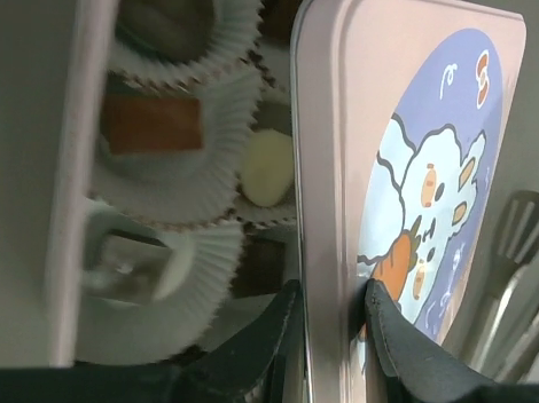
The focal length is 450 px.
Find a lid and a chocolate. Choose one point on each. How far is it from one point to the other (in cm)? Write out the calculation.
Lid: at (405, 73), depth ≈ 13.2 cm
Chocolate: at (165, 7), depth ≈ 16.8 cm
Offset in the image plane ≈ 9.3 cm
Depth offset = 16.8 - 13.2 = 3.6 cm
Straight-line distance = √(offset in the image plane² + depth offset²) = √(9.3² + 3.6²) = 10.0 cm
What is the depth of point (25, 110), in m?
0.16
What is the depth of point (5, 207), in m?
0.17
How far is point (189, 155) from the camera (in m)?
0.18
